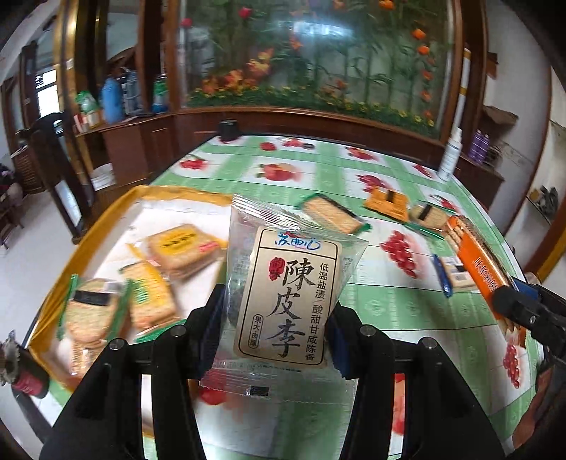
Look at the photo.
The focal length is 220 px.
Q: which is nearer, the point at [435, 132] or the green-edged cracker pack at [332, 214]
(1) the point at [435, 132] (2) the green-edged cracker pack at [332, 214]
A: 2
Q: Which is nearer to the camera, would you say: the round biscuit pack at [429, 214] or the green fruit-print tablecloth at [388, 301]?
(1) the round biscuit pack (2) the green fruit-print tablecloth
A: 2
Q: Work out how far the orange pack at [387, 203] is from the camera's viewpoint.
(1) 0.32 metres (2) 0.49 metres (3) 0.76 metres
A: 1
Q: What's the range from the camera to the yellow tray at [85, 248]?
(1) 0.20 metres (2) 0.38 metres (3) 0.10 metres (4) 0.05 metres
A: 1
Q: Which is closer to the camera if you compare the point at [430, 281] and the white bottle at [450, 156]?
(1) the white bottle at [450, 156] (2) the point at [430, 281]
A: 2
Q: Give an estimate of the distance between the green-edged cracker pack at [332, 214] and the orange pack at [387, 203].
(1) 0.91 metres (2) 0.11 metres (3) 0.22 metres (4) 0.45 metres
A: 2
